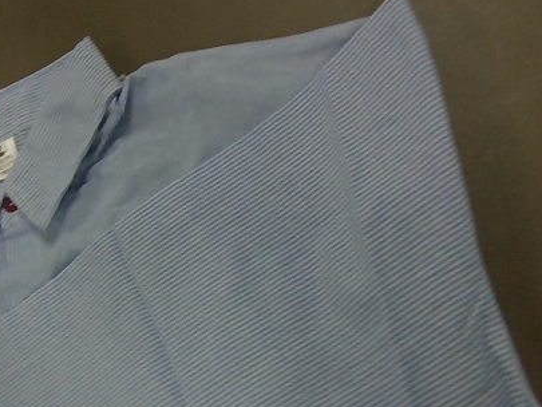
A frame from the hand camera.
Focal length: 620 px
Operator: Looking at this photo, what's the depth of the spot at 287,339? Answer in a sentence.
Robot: The range from the camera to the spot at 287,339 is 312 mm.
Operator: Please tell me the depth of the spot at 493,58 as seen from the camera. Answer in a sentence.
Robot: The camera is separated from the spot at 493,58 by 323 mm.
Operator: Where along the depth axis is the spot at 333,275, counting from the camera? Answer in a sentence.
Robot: Along the camera's viewing axis, the spot at 333,275 is 312 mm out.
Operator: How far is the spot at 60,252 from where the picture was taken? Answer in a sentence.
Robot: From the viewpoint of this photo, the spot at 60,252 is 368 mm away.
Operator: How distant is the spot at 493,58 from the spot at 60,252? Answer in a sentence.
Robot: The 3D distance between the spot at 60,252 and the spot at 493,58 comes to 263 mm.
